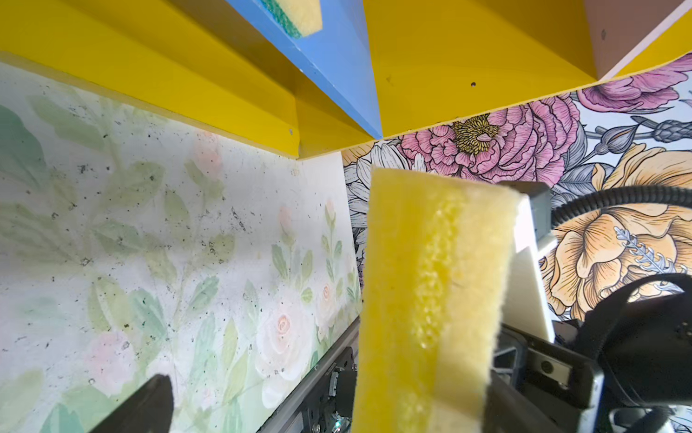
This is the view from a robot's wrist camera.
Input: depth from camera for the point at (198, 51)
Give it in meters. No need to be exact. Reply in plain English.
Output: In camera coordinates, the point at (198, 51) has a depth of 0.30 meters.
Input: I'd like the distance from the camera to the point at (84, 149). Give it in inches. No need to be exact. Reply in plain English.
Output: Along the camera's viewing axis, the point at (84, 149) is 8 inches out.
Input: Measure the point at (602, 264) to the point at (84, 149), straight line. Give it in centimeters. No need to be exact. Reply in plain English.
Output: The segment joining the point at (602, 264) and the point at (84, 149) has a length of 84 centimeters.
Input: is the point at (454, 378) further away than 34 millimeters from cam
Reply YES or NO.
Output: YES
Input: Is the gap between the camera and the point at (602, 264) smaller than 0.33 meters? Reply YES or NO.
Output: NO
